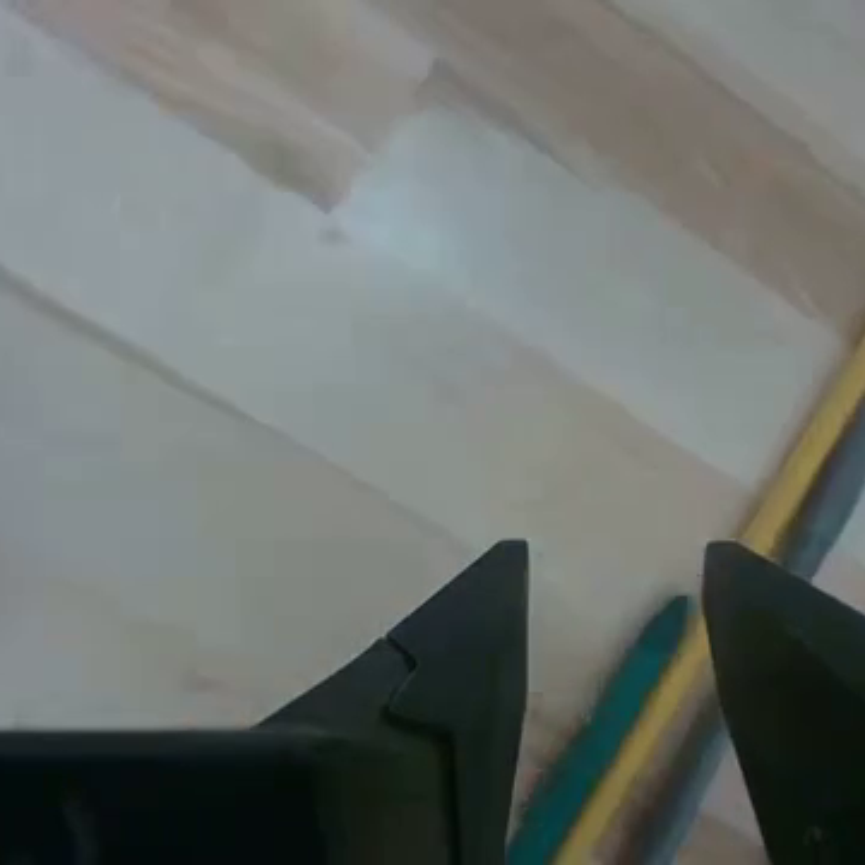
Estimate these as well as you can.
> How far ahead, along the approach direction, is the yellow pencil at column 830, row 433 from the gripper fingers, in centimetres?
~8 centimetres.
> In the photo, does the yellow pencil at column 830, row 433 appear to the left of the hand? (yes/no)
No.
